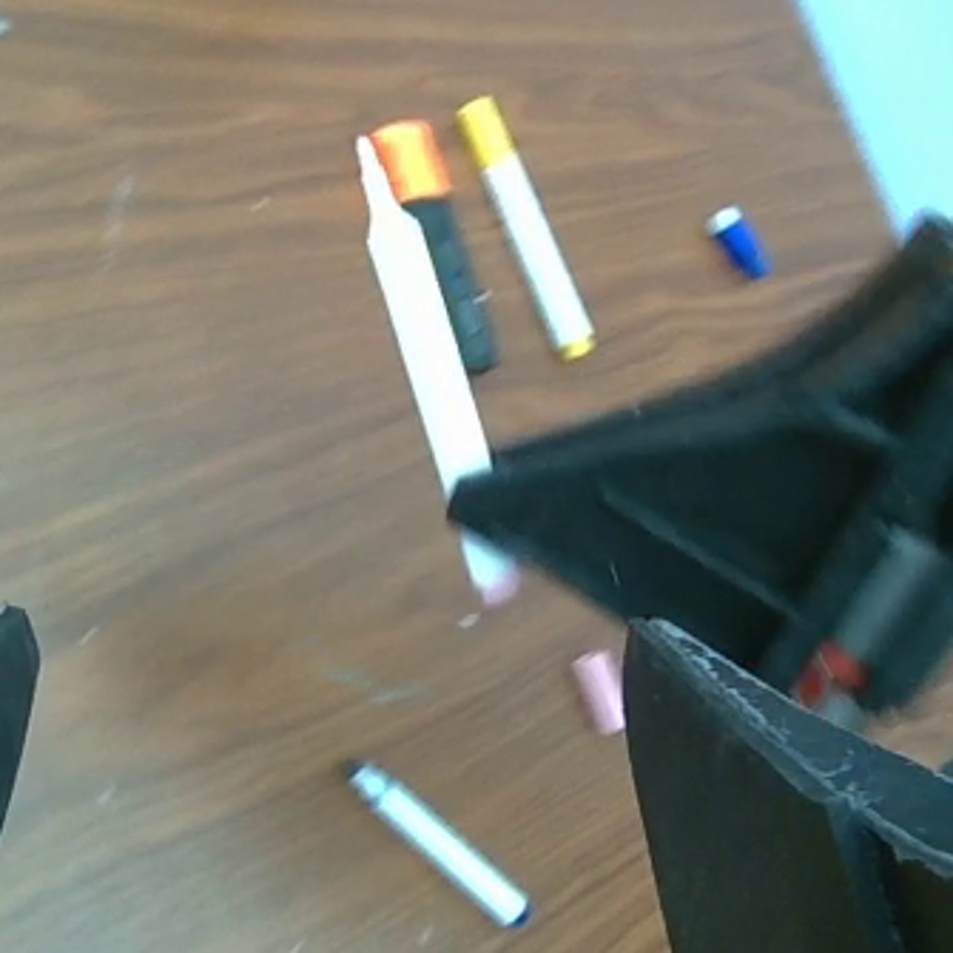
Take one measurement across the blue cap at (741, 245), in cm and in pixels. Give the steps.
Physical size ≈ 4.0 cm
Edges: (718, 211), (761, 275)
Size in pixels = √((761 − 718)² + (275 − 211)²) = 77 px
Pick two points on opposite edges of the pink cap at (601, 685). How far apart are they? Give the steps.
Physical size ≈ 3.3 cm
Edges: (590, 652), (617, 733)
Size in pixels = √((617 − 590)² + (733 − 652)²) = 85 px
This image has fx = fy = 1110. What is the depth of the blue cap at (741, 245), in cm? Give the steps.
Distance from the camera = focal length × physical size ÷ size in pixels = 1110 × 4.0 ÷ 77 = 57.7 cm
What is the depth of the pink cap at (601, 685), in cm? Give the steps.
Distance from the camera = focal length × physical size ÷ size in pixels = 1110 × 3.3 ÷ 85 = 43.1 cm
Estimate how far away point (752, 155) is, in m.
0.625
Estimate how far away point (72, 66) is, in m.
0.391
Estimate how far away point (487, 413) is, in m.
0.452
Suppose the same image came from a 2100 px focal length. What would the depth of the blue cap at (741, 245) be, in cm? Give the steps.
Distance from the camera = focal length × physical size ÷ size in pixels = 2100 × 4.0 ÷ 77 = 109.1 cm
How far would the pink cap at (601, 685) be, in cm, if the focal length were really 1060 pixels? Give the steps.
Distance from the camera = focal length × physical size ÷ size in pixels = 1060 × 3.3 ÷ 85 = 41.2 cm
